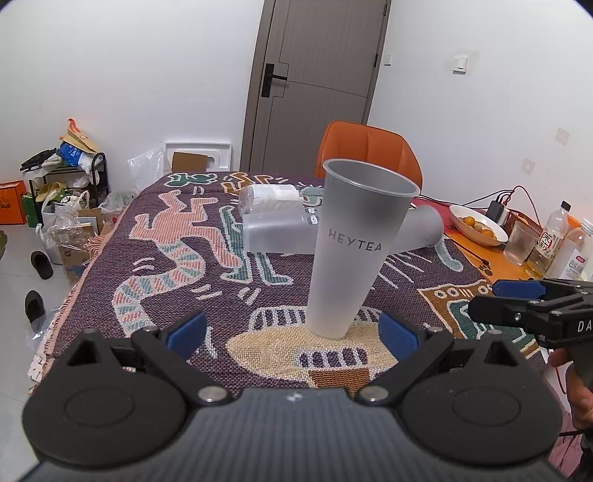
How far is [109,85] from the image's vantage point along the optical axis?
1278mm

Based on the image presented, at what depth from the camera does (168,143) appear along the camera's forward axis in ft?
5.348

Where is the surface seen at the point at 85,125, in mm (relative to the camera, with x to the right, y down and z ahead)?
(-1435, -840, 1359)

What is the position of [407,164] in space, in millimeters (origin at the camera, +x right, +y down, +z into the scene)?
(467, -340, 1030)

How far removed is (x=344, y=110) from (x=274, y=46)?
682mm

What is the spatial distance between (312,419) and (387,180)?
9.43 inches

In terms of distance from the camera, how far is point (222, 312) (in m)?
0.309

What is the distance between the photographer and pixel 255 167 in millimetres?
1885

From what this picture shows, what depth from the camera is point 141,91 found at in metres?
1.386

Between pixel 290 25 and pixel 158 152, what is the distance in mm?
1200

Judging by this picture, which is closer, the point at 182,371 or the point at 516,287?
the point at 182,371

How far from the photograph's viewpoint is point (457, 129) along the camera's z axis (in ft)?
3.507

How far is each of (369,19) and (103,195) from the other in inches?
89.36

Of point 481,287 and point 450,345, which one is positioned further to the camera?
point 481,287

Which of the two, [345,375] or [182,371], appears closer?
[182,371]

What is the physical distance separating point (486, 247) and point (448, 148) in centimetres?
76.3

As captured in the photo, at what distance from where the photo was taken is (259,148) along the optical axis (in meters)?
1.817

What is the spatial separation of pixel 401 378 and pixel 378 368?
0.239m

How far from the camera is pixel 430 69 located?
45.43 inches

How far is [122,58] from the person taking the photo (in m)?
1.204

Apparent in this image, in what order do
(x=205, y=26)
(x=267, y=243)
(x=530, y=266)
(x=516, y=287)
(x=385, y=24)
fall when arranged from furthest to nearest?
(x=385, y=24) → (x=205, y=26) → (x=530, y=266) → (x=267, y=243) → (x=516, y=287)

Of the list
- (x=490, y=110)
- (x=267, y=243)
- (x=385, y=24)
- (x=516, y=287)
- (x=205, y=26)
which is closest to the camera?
(x=516, y=287)

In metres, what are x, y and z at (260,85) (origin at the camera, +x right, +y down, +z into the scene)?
(-0.213, -1.052, 1.568)
